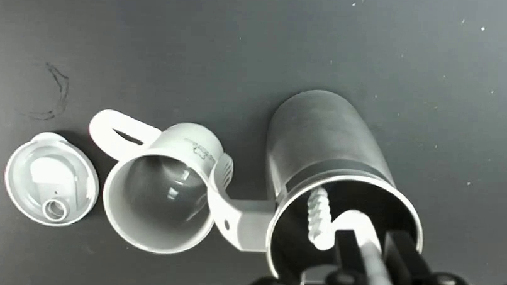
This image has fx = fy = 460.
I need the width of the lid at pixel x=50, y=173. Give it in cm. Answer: 8.8 centimetres.
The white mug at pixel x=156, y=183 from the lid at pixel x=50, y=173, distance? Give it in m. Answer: 0.127 metres.
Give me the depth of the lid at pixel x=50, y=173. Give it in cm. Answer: 45.5 centimetres.
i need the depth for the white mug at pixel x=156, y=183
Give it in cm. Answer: 40.8 centimetres.
